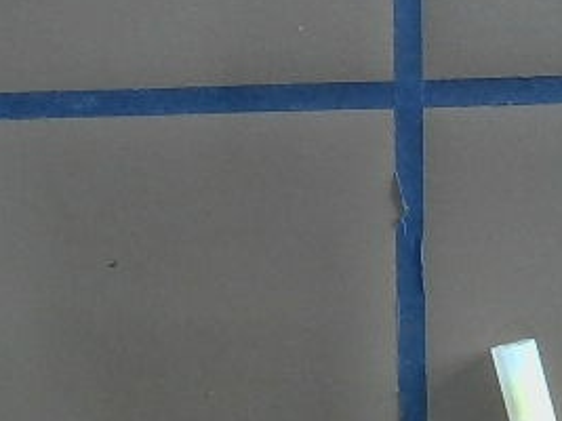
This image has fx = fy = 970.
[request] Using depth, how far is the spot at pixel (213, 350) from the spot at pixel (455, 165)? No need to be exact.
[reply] About 11 cm.
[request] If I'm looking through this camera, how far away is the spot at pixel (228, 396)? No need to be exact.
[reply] About 36 cm.
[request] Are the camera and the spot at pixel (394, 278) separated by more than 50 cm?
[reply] No.
